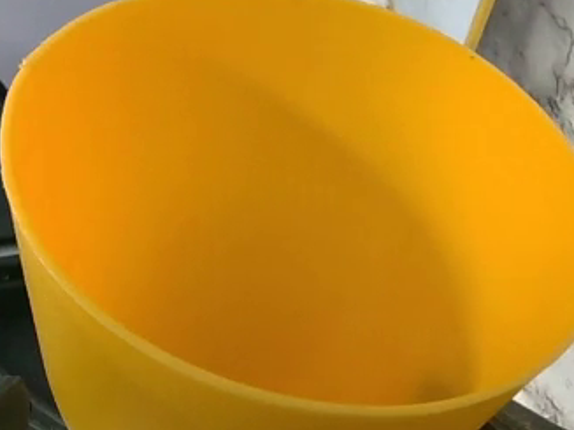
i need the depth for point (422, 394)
Around 13.5 centimeters.
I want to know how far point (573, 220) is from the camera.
Maybe 10.8 centimeters.
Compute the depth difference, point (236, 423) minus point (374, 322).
Roughly -7.7 centimeters.
